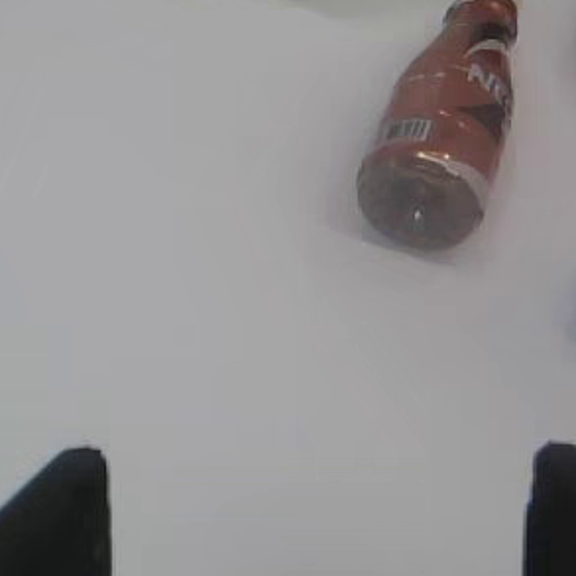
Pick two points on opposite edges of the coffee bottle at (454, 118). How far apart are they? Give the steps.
Real span ~ 5.5 cm
Edges: (389, 98), (507, 135)
Apparent span = sqrt((507 - 389)**2 + (135 - 98)**2) = 124 px
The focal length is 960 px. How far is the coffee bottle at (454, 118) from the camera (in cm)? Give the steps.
Depth = focal length * real span / apparent span = 960 * 5.5 / 124 = 42.6 cm
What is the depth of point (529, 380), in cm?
40.1
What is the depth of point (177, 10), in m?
0.530
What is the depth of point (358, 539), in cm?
35.5
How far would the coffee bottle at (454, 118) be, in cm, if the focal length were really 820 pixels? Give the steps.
Depth = focal length * real span / apparent span = 820 * 5.5 / 124 = 36.4 cm
